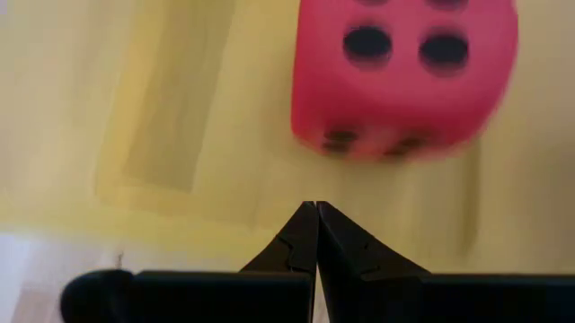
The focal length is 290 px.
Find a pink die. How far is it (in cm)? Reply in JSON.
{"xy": [404, 61], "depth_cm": 9.7}
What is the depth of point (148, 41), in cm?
19.6
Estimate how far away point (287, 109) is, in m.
0.182
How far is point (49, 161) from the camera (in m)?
0.187
